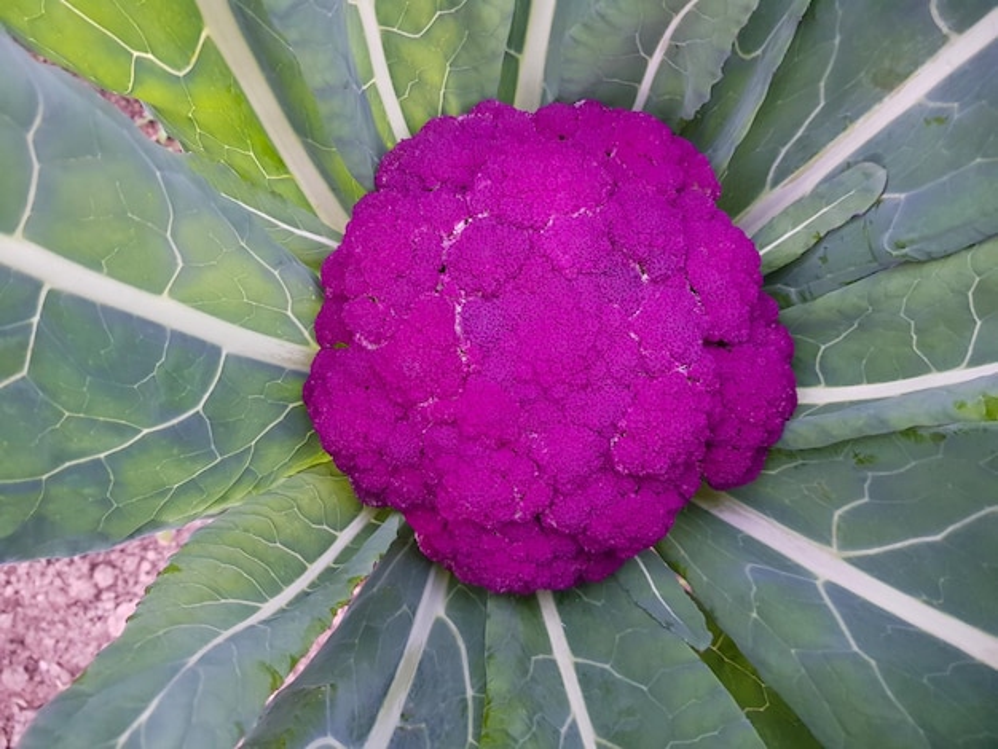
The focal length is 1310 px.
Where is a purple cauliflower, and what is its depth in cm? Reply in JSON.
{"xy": [544, 341], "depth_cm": 45.6}
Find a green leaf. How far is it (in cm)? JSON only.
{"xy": [597, 678], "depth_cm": 47.8}
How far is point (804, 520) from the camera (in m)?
0.49
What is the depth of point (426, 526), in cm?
49.1
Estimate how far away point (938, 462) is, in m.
0.46
